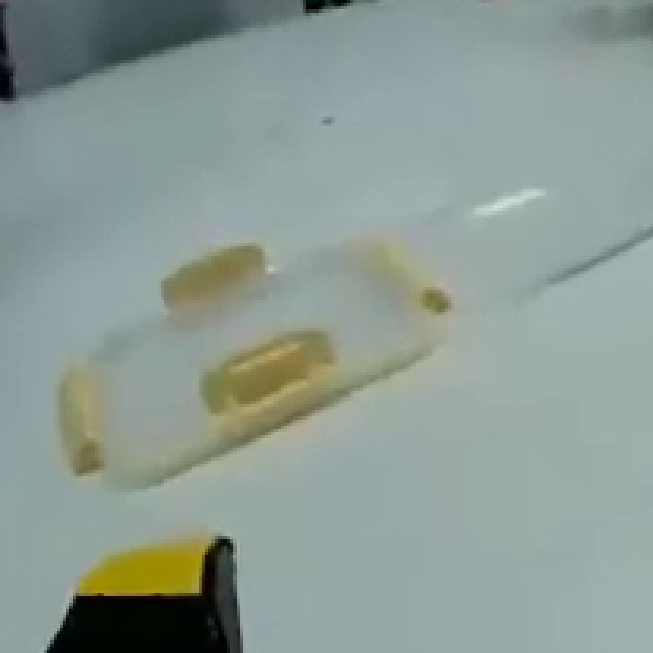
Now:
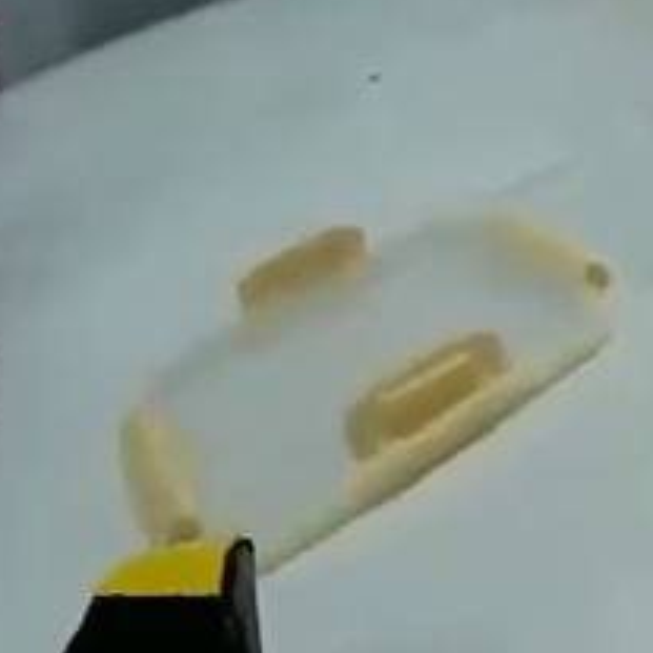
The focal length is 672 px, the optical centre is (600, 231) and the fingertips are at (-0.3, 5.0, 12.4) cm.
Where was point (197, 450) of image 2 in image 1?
[107, 403]
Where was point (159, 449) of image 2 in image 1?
[81, 403]
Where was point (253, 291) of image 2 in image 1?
[174, 290]
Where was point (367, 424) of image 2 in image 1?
[220, 387]
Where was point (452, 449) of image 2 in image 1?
[293, 416]
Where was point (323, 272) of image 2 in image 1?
[226, 280]
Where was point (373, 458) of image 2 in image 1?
[225, 414]
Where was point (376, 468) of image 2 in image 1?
[228, 422]
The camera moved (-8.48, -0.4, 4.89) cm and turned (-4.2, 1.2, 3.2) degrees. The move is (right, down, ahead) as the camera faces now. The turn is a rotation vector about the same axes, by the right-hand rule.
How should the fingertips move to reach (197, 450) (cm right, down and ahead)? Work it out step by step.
Match in image 1: (107, 403)
Lens distortion: too large to triangulate
Estimated depth ~ 20.6 cm
Right of the camera ~ -14.9 cm
Down from the camera ~ 8.1 cm
From the fingertips = (right, down, depth) - fingertips = (-14.9, 8.1, 20.6) - (-0.3, 5.0, 12.4) = (-14.6, 3.1, 8.2) cm
Between the fingers? no
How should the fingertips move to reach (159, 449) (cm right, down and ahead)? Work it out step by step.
Match in image 1: (81, 403)
Lens distortion: too large to triangulate
Estimated depth ~ 19.6 cm
Right of the camera ~ -16.0 cm
Down from the camera ~ 7.9 cm
From the fingertips = (right, down, depth) - fingertips = (-16.0, 7.9, 19.6) - (-0.3, 5.0, 12.4) = (-15.7, 2.9, 7.2) cm
Between the fingers? no
